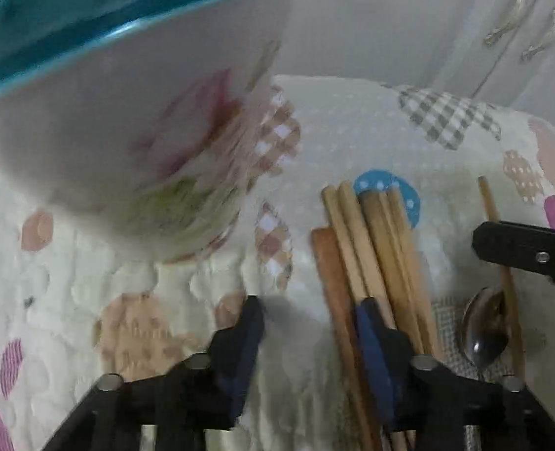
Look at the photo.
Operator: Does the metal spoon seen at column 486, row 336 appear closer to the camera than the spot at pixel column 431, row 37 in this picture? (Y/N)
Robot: Y
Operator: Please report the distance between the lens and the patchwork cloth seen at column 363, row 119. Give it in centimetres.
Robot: About 17.9 centimetres
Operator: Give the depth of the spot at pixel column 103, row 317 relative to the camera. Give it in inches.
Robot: About 4.7 inches
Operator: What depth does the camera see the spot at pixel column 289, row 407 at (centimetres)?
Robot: About 10.8 centimetres
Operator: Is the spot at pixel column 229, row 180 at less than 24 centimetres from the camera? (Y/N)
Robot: Y
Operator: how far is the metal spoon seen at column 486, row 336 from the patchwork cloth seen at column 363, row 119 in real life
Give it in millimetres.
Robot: About 146 millimetres
